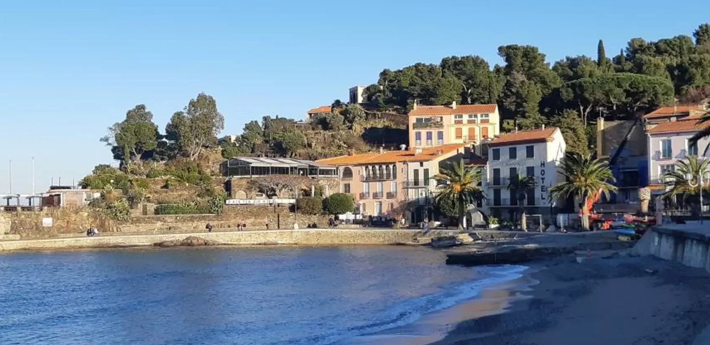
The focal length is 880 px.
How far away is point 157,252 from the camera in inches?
3104

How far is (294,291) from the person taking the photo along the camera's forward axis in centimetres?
3810

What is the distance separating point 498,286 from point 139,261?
122ft

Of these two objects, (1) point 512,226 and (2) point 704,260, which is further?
(1) point 512,226

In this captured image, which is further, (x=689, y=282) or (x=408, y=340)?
(x=689, y=282)

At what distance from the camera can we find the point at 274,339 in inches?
932

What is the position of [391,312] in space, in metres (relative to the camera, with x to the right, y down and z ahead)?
(1.21, 4.60, 28.86)

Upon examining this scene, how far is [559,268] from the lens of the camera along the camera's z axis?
1703 inches

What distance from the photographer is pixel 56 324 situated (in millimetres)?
29044

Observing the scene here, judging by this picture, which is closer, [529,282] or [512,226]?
[529,282]

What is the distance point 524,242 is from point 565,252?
9674 millimetres

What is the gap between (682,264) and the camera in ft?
121

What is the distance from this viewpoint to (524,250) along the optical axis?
54573 millimetres

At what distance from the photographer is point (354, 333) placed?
78.3ft

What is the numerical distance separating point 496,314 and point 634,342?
8830 mm

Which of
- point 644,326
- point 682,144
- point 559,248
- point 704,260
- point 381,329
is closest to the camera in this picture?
point 644,326

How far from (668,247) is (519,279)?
8.17 meters

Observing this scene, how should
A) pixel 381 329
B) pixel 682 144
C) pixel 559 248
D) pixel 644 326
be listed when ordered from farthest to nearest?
pixel 682 144, pixel 559 248, pixel 381 329, pixel 644 326

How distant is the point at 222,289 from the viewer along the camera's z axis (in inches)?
1594

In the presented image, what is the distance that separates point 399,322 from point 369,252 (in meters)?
42.8

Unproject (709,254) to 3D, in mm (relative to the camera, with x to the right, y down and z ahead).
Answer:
(12790, 2943, 31788)

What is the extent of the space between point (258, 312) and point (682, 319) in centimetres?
1551

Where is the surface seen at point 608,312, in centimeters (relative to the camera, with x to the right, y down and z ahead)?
(675, 371, 2341)
